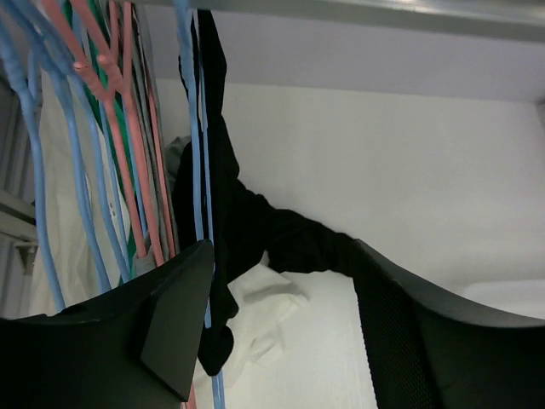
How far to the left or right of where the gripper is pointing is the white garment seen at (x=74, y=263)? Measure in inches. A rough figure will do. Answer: Left by 9 in.
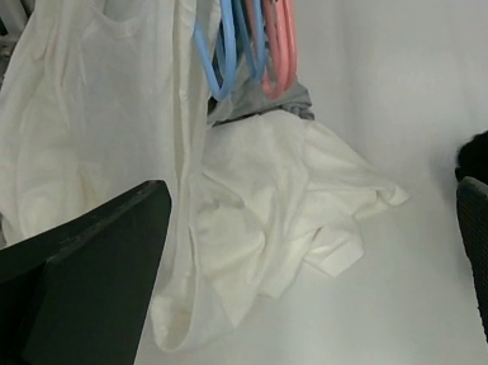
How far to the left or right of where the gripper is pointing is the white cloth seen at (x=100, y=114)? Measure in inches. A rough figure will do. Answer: Left by 6 in.
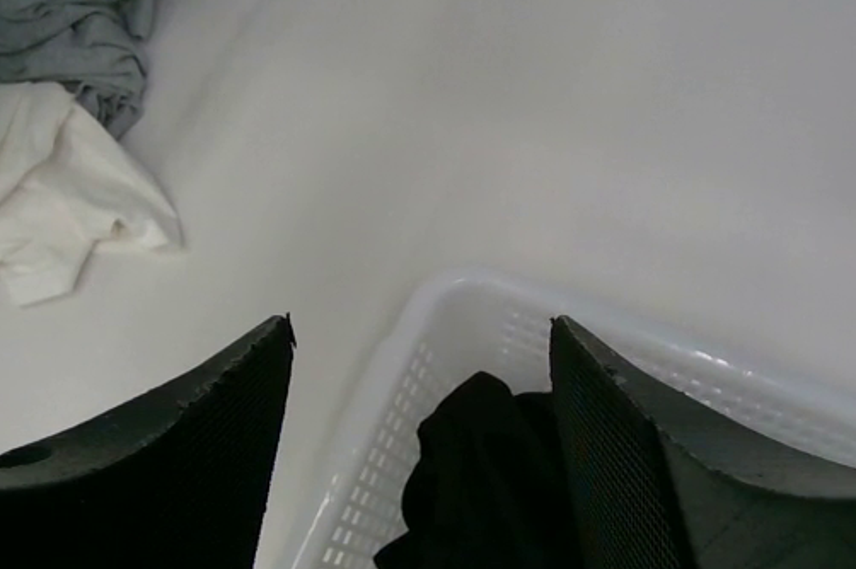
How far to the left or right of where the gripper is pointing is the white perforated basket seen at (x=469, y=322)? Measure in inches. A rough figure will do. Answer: Right by 1 in.
